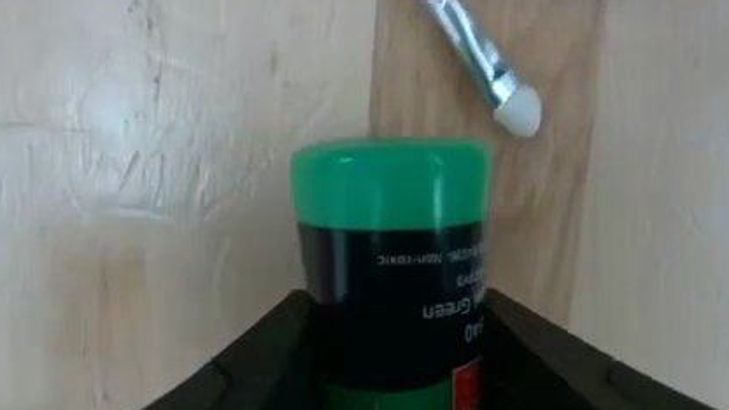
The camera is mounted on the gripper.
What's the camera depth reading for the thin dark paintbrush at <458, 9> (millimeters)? 111 millimeters
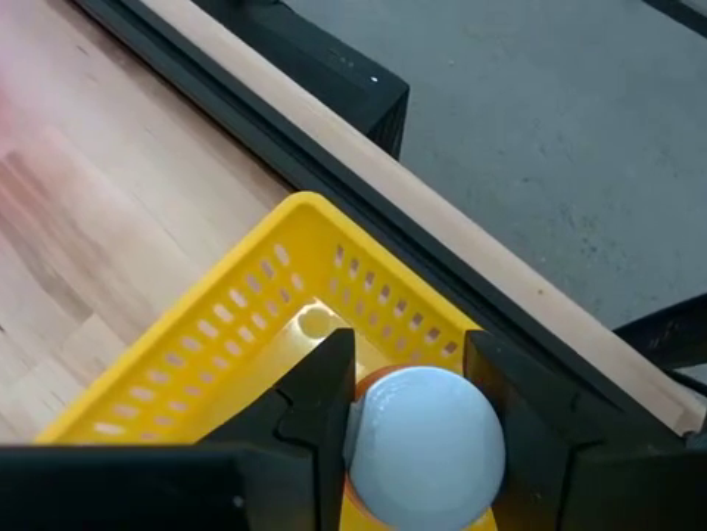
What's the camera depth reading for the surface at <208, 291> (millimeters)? 152 millimeters
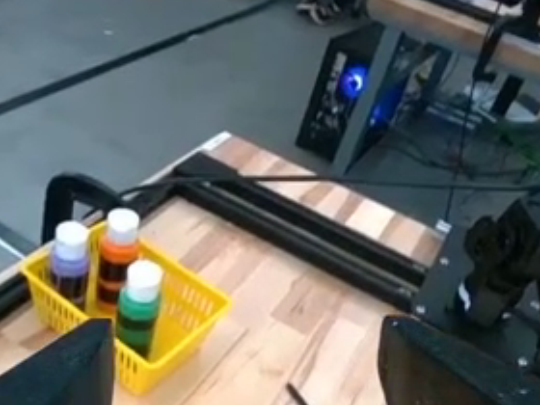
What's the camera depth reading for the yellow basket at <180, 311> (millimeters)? 577 millimeters
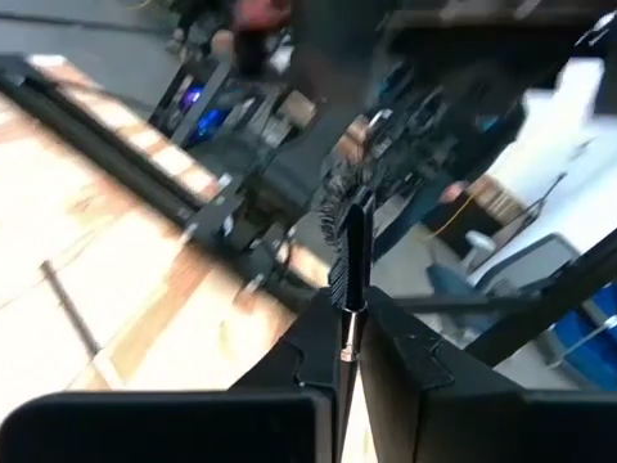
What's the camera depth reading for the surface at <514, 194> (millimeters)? 4441 millimeters
